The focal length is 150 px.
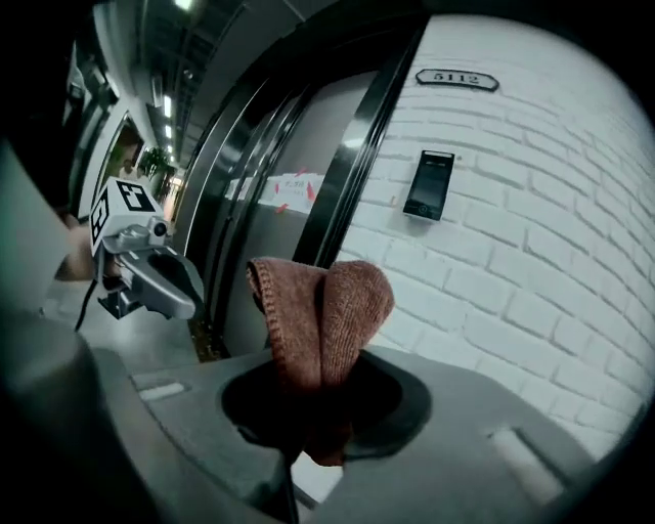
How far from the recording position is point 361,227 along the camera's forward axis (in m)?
0.343

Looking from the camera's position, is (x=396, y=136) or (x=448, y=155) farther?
(x=396, y=136)

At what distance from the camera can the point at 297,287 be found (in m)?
0.081

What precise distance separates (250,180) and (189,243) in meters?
1.332

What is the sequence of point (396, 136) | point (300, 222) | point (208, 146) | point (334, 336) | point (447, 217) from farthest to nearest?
point (208, 146)
point (300, 222)
point (396, 136)
point (447, 217)
point (334, 336)

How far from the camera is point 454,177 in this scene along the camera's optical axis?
0.787ft

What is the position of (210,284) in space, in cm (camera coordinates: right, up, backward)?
(-104.2, -19.7, -116.8)

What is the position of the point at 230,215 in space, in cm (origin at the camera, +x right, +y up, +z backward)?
(-77.7, 36.8, -108.7)

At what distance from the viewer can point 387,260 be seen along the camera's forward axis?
30.3 cm

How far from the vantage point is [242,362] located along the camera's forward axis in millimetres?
64

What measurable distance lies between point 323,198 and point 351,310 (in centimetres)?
34.2

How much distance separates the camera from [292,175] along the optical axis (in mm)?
842

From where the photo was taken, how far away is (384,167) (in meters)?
0.327

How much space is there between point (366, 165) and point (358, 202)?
97 millimetres

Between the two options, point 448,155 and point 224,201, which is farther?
point 224,201

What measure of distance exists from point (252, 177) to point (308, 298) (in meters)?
1.252

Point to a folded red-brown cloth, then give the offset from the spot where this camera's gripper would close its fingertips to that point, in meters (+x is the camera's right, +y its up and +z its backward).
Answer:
(322, 312), offset (0.004, 0.026, 0.027)

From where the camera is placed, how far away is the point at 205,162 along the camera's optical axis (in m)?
1.437
